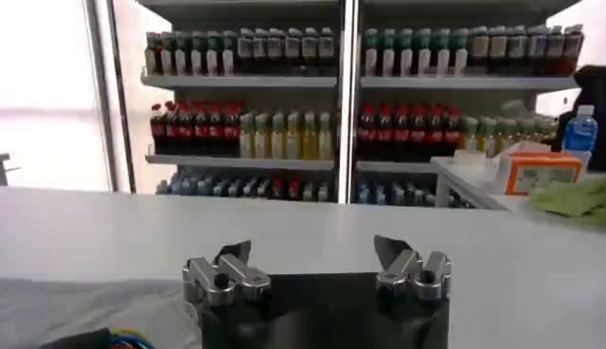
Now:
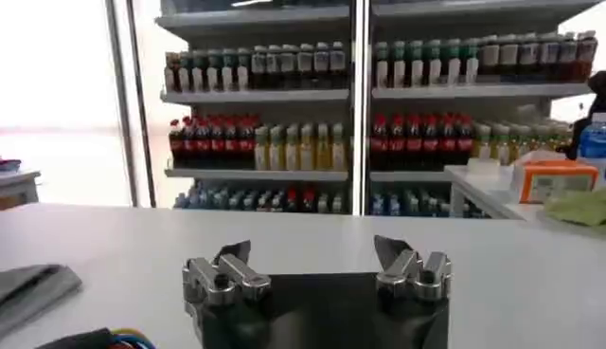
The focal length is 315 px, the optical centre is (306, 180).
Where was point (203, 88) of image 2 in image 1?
[186, 72]
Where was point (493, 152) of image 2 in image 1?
[479, 144]
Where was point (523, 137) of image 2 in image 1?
[508, 131]
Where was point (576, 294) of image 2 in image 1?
[561, 284]
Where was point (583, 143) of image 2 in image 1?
[568, 136]
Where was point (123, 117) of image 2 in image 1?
[102, 100]
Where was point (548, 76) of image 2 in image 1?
[535, 69]
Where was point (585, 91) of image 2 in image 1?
[570, 85]
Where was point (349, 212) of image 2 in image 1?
[335, 202]
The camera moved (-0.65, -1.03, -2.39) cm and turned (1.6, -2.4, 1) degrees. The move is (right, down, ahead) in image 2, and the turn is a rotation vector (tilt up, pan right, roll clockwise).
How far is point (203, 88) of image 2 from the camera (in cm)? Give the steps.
Match in image 1: (186, 72)
Lens distortion: small
Corrected for the turn = (186, 72) rotated by (-1.6, 2.4, -1) degrees = (200, 85)
Parallax in x = 200 - 203 = -3 px, too small to triangulate
Depth ≈ 148.3 cm
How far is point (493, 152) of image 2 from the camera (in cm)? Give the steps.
Match in image 1: (479, 144)
Lens distortion: small
Corrected for the turn = (479, 144) rotated by (-1.6, 2.4, -1) degrees = (495, 149)
Parallax in y = 149 - 152 = -3 px, too small to triangulate
Depth ≈ 131.1 cm
